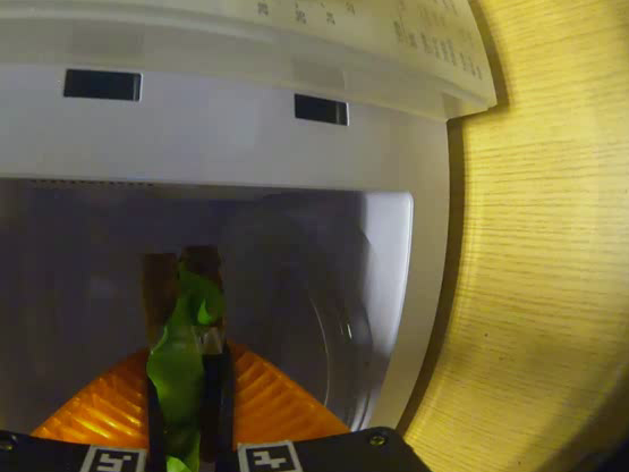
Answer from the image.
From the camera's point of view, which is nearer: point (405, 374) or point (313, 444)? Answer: Point (313, 444) is nearer.
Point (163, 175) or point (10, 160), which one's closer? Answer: Going with point (10, 160).
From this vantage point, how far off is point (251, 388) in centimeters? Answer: Approximately 10.5cm.
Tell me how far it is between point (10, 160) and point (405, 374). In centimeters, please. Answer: 21.8cm or so.
